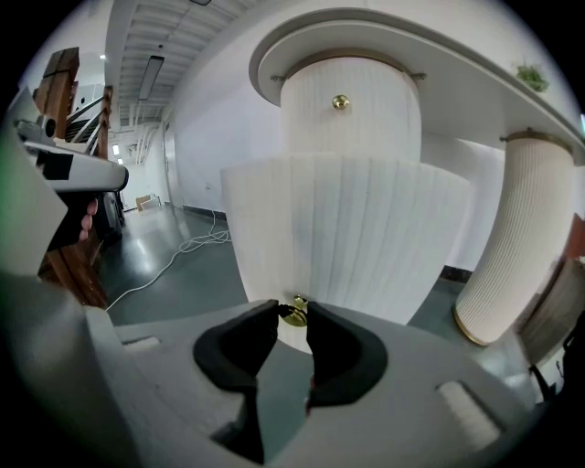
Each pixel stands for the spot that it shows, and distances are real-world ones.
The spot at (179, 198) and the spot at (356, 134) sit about 122.9in from each other.
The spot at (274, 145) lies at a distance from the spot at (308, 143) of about 30.5in.
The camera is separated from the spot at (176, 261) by 31.6in.
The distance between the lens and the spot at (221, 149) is 45.0in.
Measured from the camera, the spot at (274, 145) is 33.7in away.
